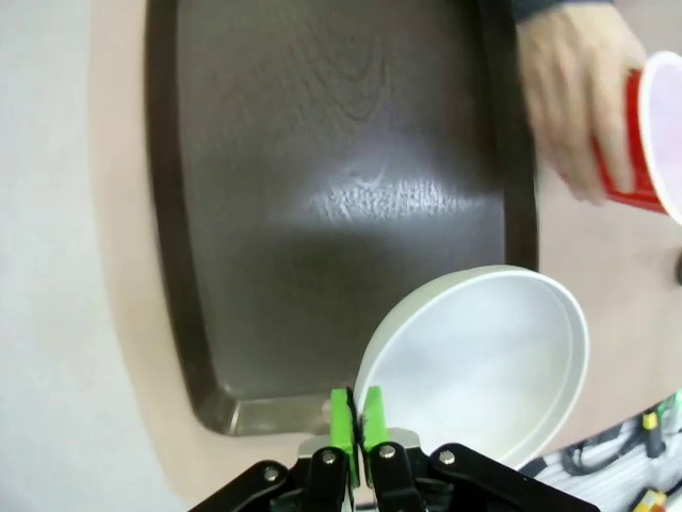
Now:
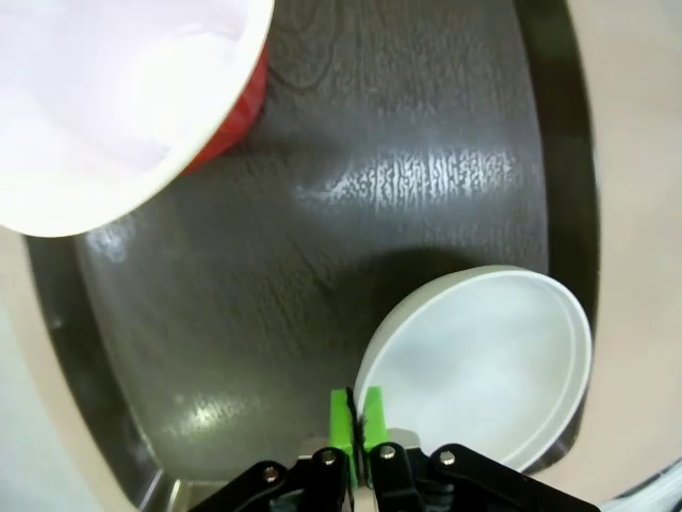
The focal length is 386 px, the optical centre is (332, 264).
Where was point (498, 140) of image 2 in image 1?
[475, 157]
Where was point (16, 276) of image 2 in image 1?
[128, 228]
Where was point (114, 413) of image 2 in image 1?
[197, 337]
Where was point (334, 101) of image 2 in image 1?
[375, 127]
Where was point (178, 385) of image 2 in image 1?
[254, 313]
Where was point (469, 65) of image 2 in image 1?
[459, 108]
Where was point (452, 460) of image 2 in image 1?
on the gripper
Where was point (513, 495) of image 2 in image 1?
on the gripper
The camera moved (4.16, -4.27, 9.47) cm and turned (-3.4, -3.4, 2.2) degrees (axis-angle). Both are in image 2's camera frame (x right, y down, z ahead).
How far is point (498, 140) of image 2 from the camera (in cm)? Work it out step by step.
Match in image 1: (475, 157)
Lens distortion: too large to triangulate
Depth ≈ 17.7 cm
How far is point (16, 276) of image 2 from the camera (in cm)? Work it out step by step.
Match in image 1: (128, 228)
Lens distortion: too large to triangulate
Depth ≈ 16.3 cm
